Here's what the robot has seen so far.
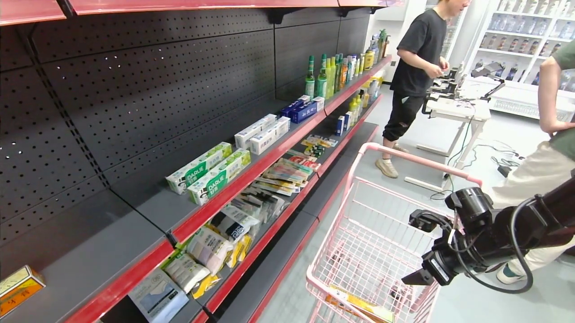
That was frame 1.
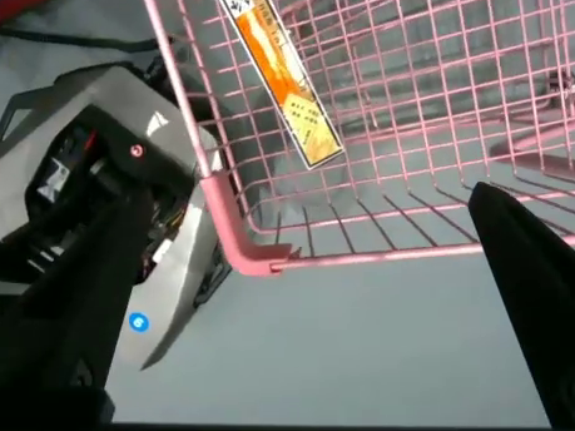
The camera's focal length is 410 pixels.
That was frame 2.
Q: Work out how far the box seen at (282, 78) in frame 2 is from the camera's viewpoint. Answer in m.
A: approximately 0.370 meters
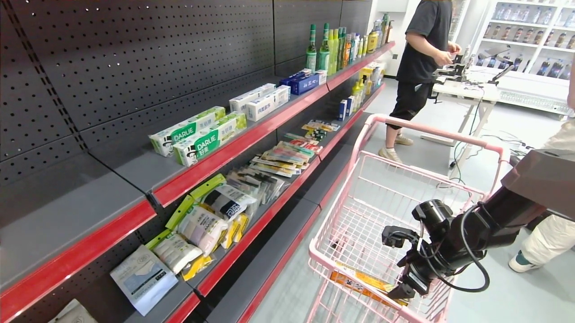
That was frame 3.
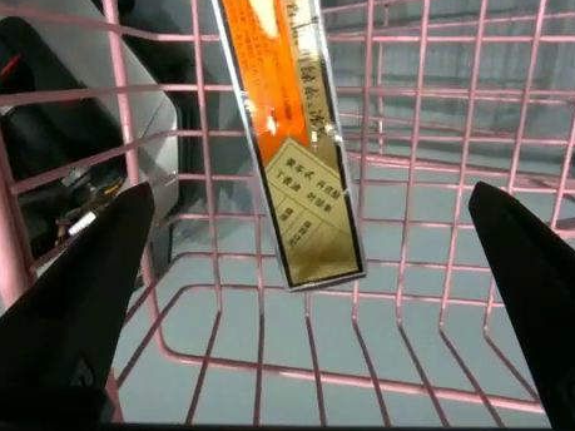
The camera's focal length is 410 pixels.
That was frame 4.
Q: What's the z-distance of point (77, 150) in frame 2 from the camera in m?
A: approximately 0.861 meters
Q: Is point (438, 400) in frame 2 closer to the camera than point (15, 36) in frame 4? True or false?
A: false
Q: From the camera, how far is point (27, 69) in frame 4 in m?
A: approximately 0.605 meters
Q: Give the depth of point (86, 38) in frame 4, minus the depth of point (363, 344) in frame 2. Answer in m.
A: -0.609 meters
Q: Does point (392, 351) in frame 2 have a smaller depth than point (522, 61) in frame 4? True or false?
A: false
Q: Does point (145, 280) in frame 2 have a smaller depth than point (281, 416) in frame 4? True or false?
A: true
